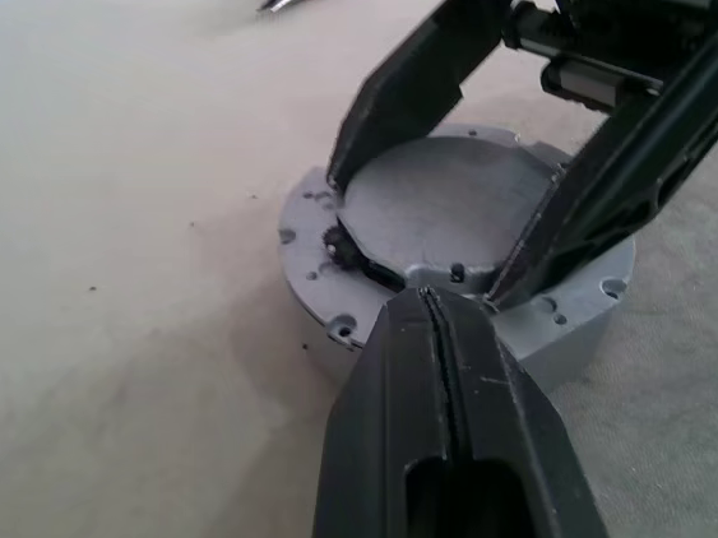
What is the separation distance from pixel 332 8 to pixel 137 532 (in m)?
0.376

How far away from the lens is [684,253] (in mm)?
161

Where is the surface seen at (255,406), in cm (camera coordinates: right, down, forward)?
(-2.8, 3.7, 13.8)

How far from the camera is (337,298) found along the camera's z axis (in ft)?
0.411

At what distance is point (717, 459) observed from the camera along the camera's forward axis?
0.367 feet

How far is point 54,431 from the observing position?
13.8 cm

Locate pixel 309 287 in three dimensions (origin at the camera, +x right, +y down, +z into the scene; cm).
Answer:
(-1.3, 0.5, 12.9)

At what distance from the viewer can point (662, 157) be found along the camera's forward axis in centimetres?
10.2

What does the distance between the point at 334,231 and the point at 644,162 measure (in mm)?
77

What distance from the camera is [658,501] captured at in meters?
0.107

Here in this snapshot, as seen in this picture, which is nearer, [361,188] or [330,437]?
[330,437]

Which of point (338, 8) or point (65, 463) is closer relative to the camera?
point (65, 463)

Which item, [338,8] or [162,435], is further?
[338,8]

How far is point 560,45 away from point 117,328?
0.523ft

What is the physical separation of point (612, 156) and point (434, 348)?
64mm

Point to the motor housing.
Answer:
(582,324)

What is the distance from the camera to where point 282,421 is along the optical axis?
0.133 meters

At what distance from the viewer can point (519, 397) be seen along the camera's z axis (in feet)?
0.208
